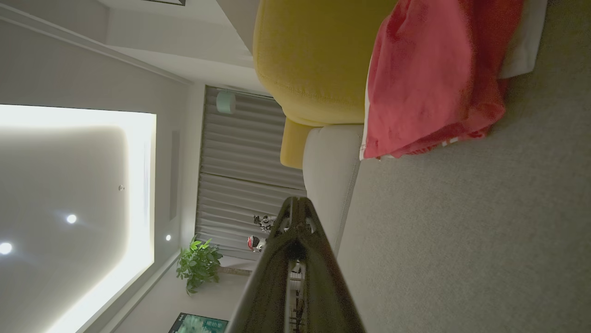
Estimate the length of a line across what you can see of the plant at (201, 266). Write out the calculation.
Real span ≈ 60.6 cm
Opposite edges: (177, 262), (217, 269)
Apparent span = √((217 − 177)² + (269 − 262)²) = 41 px
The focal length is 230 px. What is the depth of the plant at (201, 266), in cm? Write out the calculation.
Depth = focal length × real span / apparent span = 230 × 60.6 / 41 = 340.0 cm
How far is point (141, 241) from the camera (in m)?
3.111
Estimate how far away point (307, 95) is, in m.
0.587
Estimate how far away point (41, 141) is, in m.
1.659
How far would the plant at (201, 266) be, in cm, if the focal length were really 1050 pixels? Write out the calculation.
Depth = focal length × real span / apparent span = 1050 × 60.6 / 41 = 1552.0 cm
